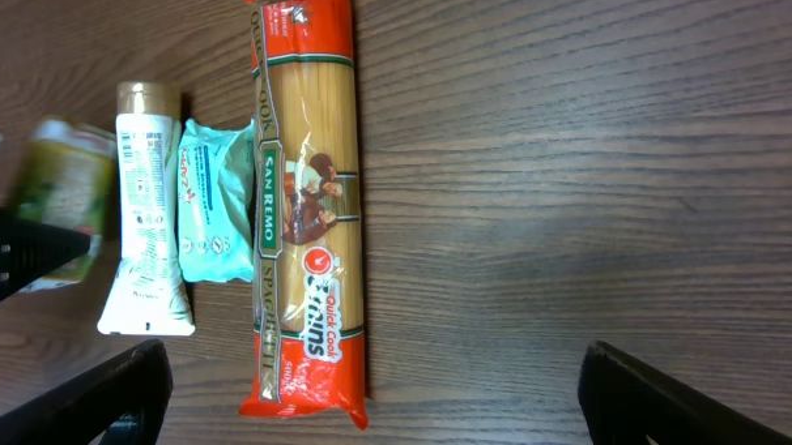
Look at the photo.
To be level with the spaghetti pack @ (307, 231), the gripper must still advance 17.2cm.
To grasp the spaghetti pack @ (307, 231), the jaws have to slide left.
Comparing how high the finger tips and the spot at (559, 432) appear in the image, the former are higher.
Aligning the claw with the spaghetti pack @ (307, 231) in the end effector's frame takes 4.3cm to the left and 5.7cm down.
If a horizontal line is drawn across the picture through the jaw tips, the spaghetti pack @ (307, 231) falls above it.
